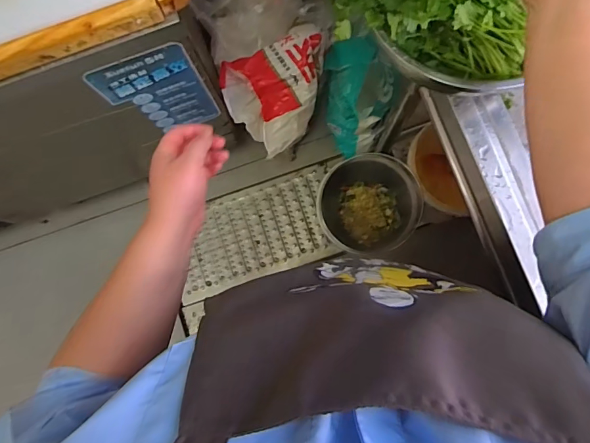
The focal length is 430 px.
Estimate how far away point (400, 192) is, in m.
1.079
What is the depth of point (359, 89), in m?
1.129
